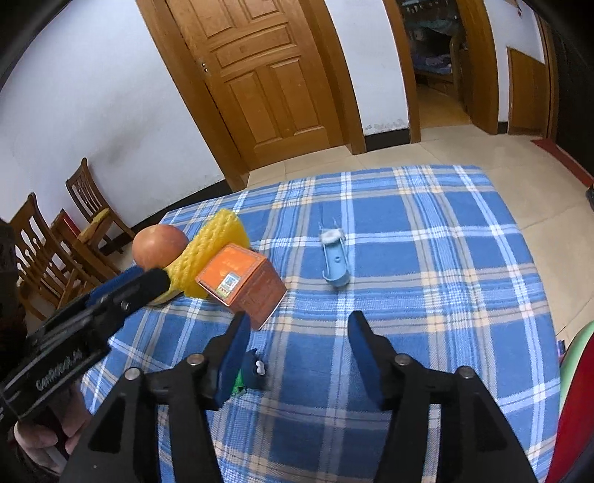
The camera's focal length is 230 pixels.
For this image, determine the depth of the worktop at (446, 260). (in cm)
16.0 cm, roughly.

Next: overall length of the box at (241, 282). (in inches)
My estimate is 2.5 in.

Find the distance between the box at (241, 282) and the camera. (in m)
Looks like 0.147 m.

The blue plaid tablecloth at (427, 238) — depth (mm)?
It's 179 mm away.

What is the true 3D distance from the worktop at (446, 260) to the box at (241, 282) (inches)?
I'd say 6.3 in.

